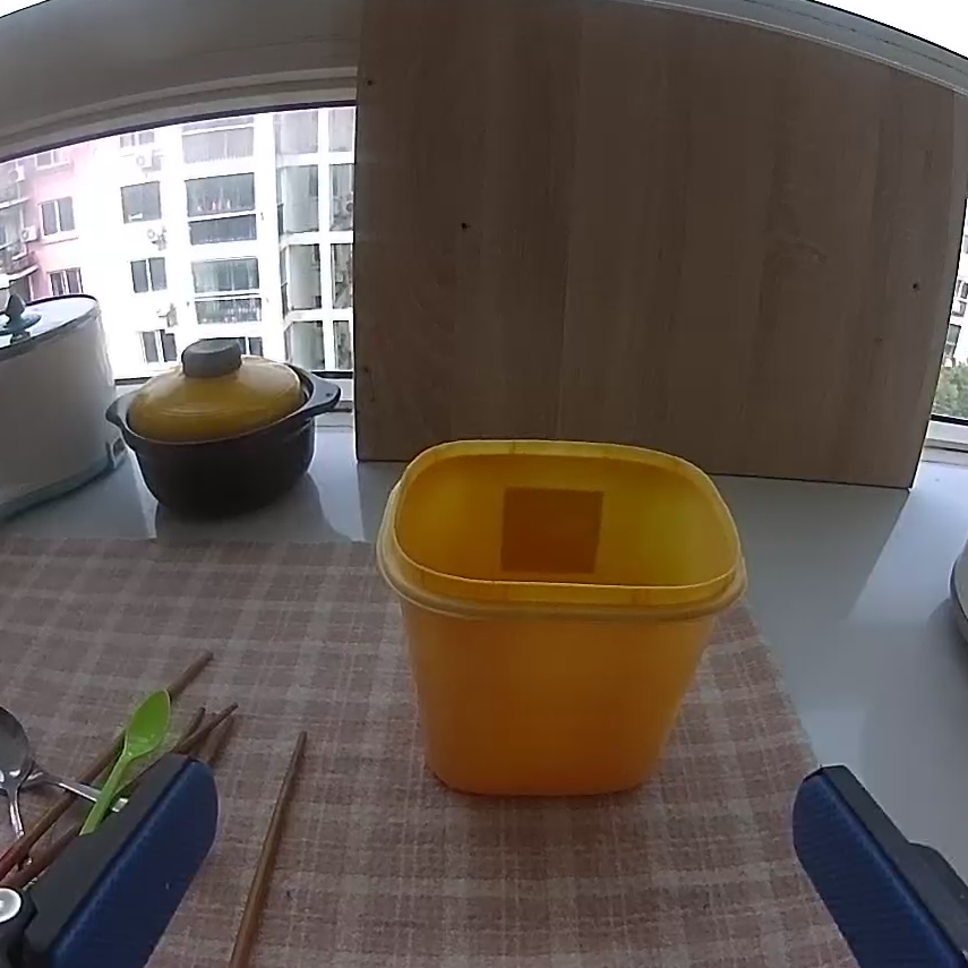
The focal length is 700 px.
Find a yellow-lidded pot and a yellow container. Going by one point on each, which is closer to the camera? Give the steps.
Yellow-lidded pot: at (220, 395), depth ~ 49.2 cm
Yellow container: at (496, 539), depth ~ 35.8 cm
Comparison: 35.8 < 49.2
Answer: yellow container
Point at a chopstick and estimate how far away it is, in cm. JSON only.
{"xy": [276, 825], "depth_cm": 30.8}
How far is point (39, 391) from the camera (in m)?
0.480
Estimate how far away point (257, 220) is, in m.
0.609
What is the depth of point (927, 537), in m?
0.560
